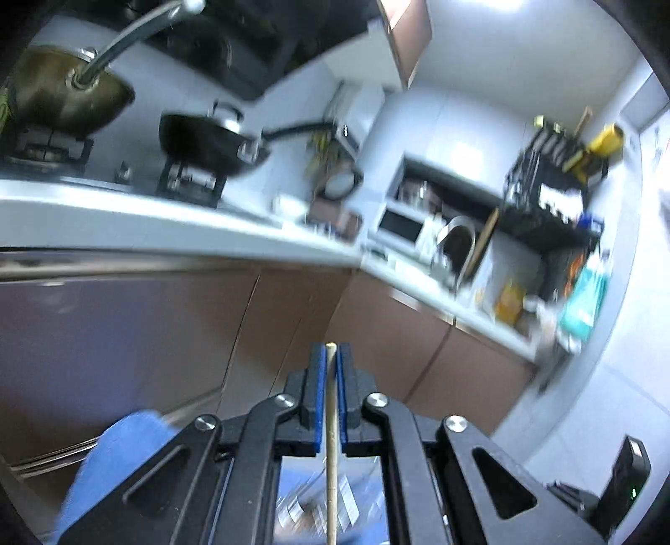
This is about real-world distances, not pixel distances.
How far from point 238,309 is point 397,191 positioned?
4.504 ft

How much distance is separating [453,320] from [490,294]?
60.4 cm

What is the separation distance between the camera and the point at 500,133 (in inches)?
47.12

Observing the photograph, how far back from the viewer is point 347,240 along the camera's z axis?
1.405 meters

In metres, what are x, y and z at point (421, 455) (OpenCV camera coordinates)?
(0.028, 0.054, 0.063)

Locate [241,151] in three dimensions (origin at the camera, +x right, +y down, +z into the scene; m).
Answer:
(-0.190, -0.274, 0.465)

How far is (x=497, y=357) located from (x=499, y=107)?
162.2 centimetres

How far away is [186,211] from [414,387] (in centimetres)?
98.7

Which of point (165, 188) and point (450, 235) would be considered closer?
point (165, 188)

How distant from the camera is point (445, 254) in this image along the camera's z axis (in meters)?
1.496

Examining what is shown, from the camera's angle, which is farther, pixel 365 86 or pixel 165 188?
pixel 365 86

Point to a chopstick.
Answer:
(332, 440)

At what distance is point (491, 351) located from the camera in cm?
82.4

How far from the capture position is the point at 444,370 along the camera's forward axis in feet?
2.941

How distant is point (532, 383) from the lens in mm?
735

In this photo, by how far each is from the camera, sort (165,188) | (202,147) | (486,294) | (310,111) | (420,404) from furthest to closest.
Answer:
(486,294) > (310,111) > (420,404) > (202,147) > (165,188)

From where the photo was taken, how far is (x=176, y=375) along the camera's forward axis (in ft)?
1.240

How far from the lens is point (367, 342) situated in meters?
1.018
